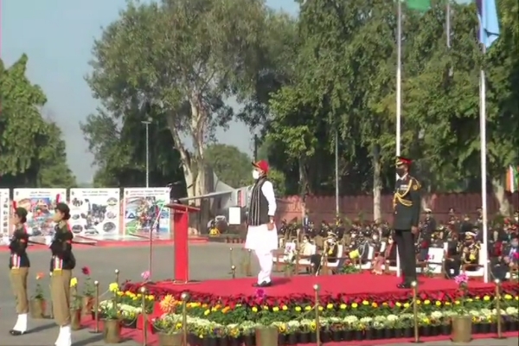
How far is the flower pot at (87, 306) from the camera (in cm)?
1557.8
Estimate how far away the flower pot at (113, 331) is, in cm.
1317.2
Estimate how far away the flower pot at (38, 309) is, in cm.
1609.4
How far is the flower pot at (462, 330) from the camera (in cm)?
1308.6
